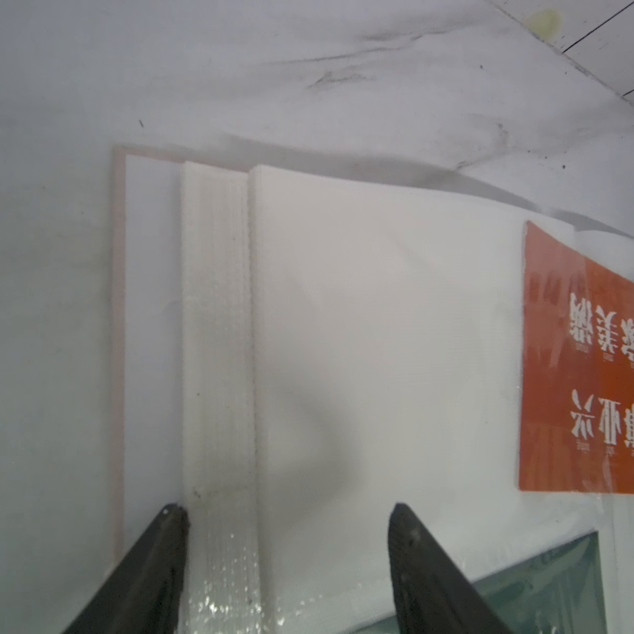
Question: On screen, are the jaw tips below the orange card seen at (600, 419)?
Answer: Yes

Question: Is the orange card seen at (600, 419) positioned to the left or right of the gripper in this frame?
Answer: Right

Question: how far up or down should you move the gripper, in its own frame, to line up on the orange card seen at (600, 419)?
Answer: Down 2.6 centimeters

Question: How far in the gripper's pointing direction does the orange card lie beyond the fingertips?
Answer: Approximately 6.6 centimeters

